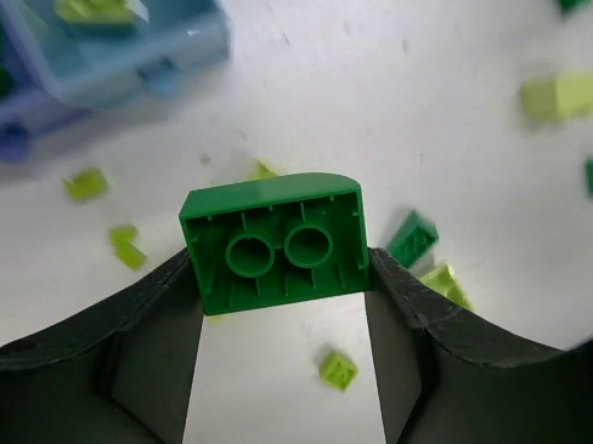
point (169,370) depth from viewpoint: 10.9 cm
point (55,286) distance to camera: 26.2 cm
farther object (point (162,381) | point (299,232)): Point (299,232)
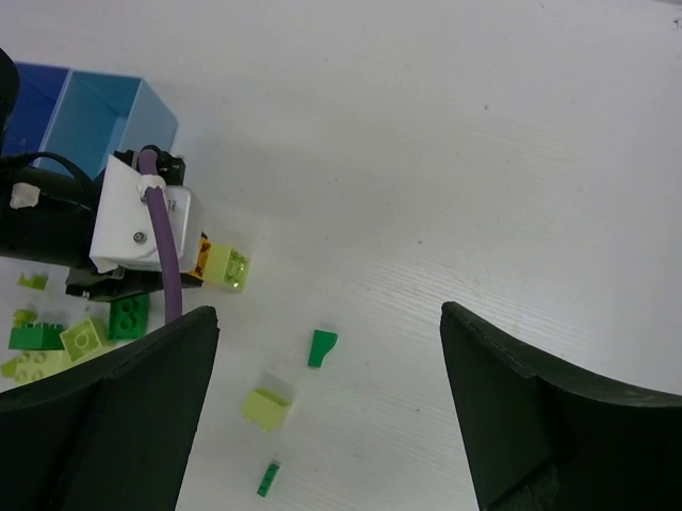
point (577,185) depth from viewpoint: 38.9 cm
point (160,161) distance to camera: 21.4 cm
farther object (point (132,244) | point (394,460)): Point (394,460)
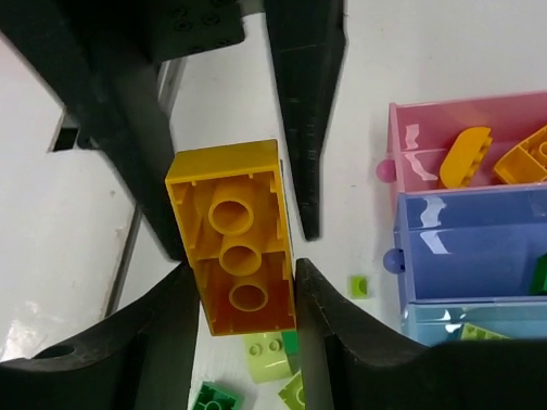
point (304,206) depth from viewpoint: 13.2 cm
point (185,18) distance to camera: 14.5 cm
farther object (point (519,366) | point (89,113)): Point (89,113)
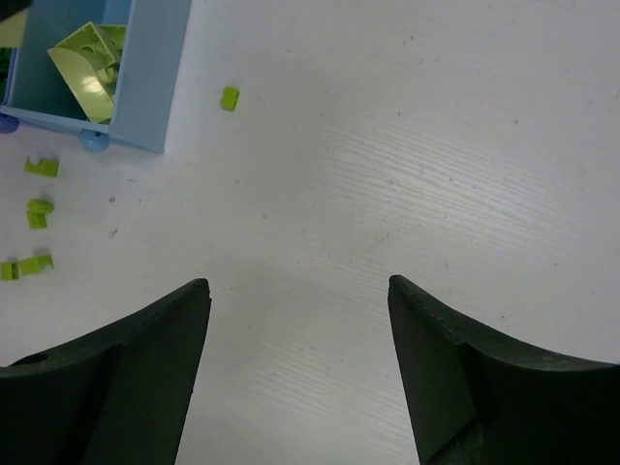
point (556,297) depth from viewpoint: 28.5 cm
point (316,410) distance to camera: 30.2 cm
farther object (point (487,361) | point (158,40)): Point (158,40)
